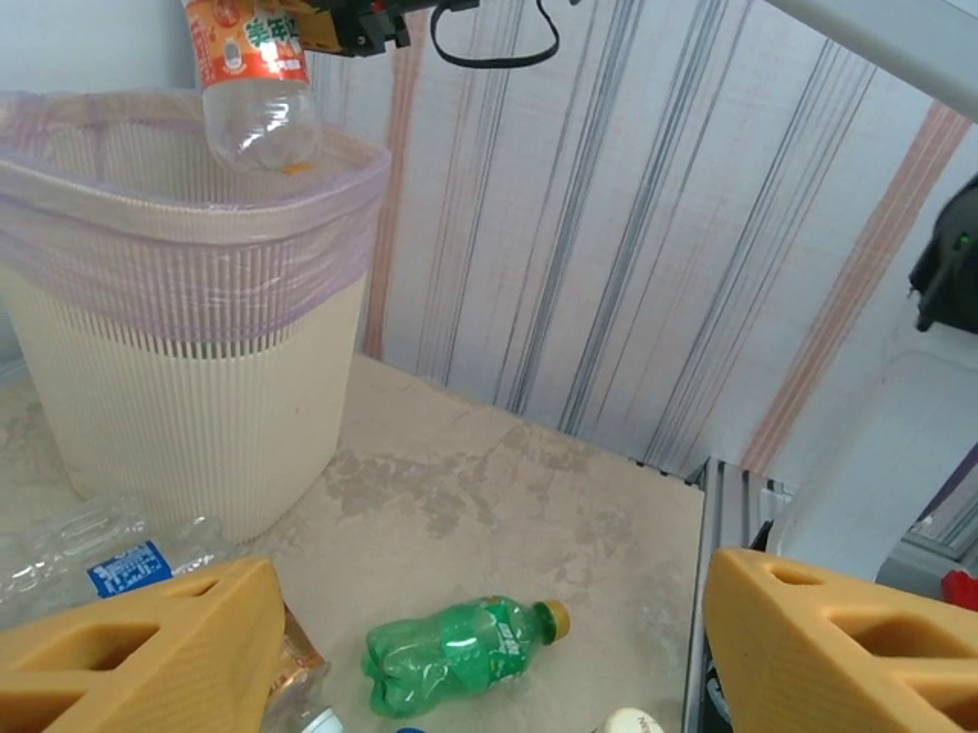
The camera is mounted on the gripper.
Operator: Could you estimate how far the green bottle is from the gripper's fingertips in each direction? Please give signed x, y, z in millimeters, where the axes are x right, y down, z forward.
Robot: (-19, 161, 305)
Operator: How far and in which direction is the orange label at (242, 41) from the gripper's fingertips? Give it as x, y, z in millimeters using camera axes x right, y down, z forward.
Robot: (-131, -208, 226)
